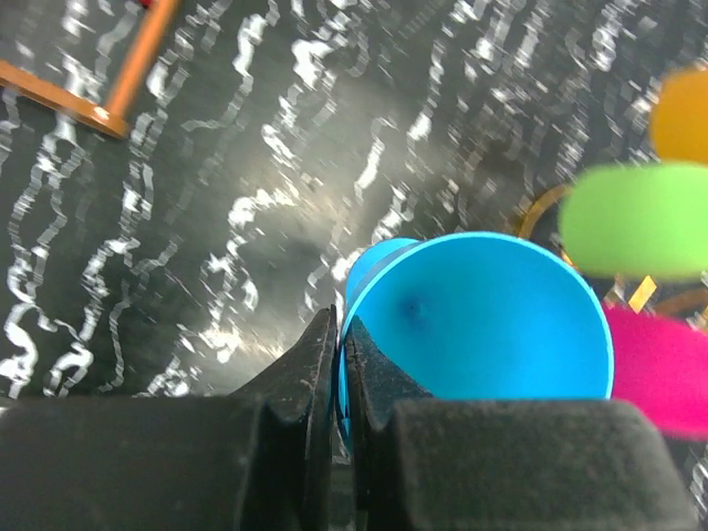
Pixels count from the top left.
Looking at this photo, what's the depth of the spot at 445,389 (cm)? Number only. 17.9
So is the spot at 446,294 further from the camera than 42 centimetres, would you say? No.
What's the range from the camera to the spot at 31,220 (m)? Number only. 0.337
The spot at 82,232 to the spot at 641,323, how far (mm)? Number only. 427
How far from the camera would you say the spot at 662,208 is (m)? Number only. 0.255
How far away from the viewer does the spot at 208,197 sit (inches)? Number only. 14.8
